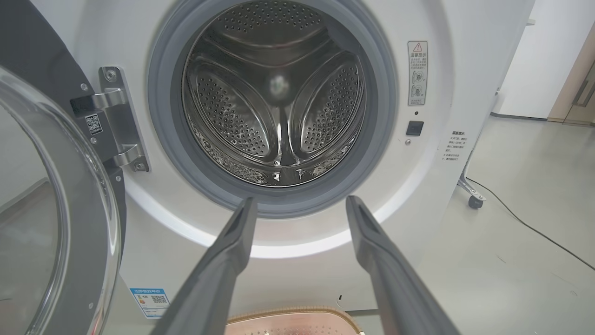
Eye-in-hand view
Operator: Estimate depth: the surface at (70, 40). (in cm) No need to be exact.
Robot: Roughly 21 centimeters.
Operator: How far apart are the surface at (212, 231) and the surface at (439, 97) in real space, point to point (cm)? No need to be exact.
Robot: Close to 37 centimeters.
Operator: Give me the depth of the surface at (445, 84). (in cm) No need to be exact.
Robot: It's 27 centimeters away.
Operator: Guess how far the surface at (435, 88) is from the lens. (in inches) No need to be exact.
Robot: 11 inches or so.
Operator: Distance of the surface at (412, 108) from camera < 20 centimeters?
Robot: no
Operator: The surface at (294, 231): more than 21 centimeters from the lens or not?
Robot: yes
